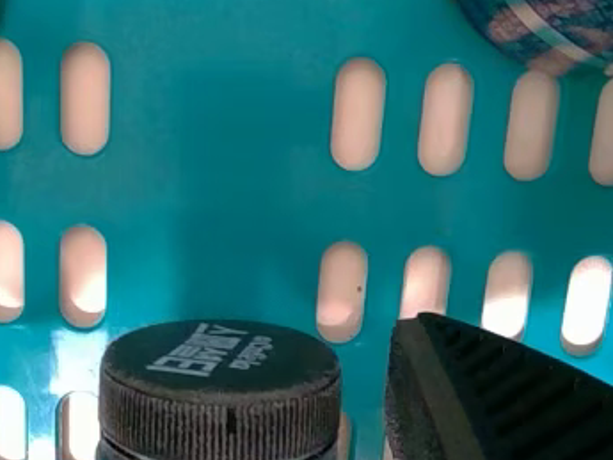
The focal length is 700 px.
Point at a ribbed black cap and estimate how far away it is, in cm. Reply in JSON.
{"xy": [219, 409], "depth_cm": 9.5}
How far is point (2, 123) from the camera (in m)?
0.14
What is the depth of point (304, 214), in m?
0.15
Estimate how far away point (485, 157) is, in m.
0.14
